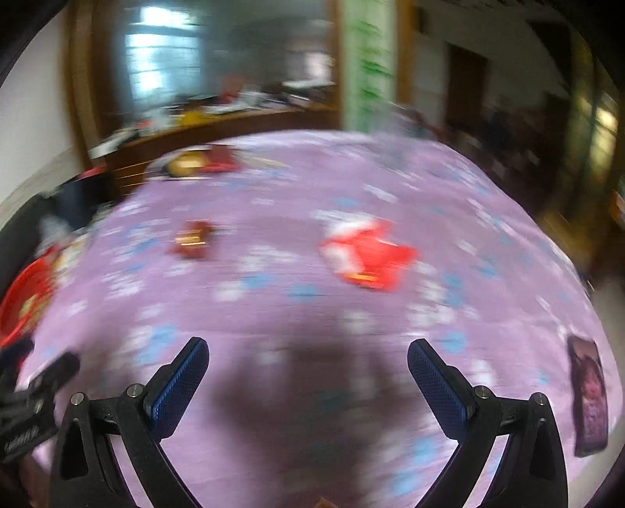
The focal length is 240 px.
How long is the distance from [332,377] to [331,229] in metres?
0.192

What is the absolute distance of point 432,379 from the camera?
0.261ft

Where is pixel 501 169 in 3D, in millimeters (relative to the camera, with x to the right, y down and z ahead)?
(2363, -1221, 2015)

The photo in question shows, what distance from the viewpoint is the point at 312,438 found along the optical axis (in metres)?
0.136

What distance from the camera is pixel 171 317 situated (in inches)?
8.37

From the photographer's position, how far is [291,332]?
200 mm

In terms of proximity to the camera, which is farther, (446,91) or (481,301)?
(446,91)

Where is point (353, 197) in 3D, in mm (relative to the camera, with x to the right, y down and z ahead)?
(73, -116, 369)

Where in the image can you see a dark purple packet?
[590, 395]

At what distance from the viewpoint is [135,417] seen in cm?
4.8

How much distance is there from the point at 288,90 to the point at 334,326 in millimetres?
920

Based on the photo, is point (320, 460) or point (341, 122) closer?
point (320, 460)

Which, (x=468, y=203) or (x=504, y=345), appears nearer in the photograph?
(x=504, y=345)

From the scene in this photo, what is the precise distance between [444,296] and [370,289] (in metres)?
0.081

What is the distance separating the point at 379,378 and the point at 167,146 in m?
1.069

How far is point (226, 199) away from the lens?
1.241 feet

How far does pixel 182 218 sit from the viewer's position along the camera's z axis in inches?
13.66

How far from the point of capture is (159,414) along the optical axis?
5.7 centimetres
